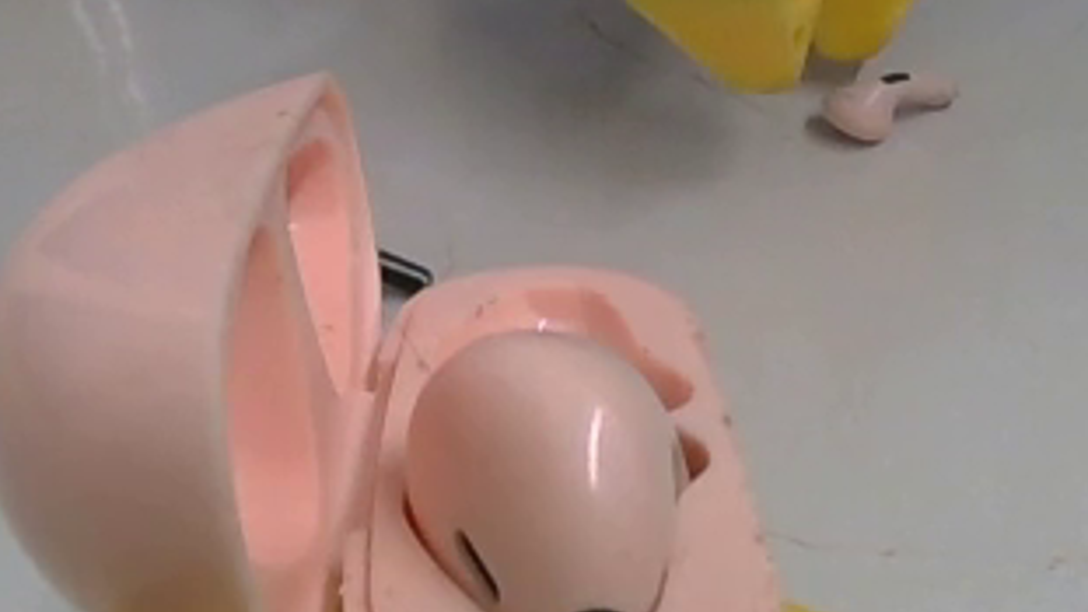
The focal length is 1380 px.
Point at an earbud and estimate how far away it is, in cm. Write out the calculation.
Location: (547, 473)
Edge pixels: (407, 487), (676, 487)
Span in pixels = 676 - 407 = 269 px
Actual span ~ 1.3 cm
Distance = focal length * actual span / span in pixels = 1380 * 1.3 / 269 = 6.7 cm
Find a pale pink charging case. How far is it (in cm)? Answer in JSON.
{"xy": [197, 396], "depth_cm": 6.0}
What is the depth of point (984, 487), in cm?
22.5
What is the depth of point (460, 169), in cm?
31.5
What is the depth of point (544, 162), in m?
0.31
